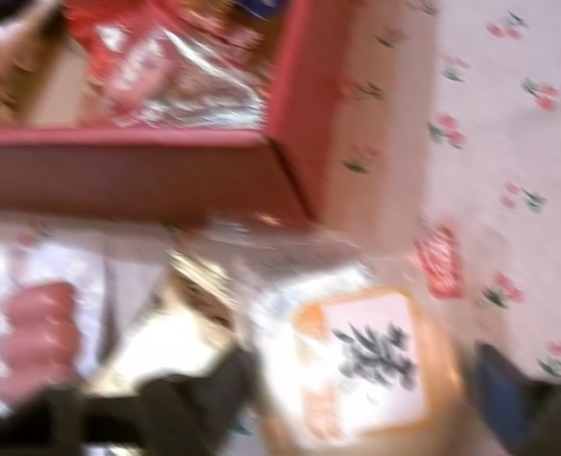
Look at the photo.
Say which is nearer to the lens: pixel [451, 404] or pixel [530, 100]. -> pixel [451, 404]
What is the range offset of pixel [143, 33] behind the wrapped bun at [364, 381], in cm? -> 7.1 cm
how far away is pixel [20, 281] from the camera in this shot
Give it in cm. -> 19.8 cm
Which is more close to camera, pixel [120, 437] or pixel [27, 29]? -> pixel [120, 437]
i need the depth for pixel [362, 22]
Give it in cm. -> 21.7 cm
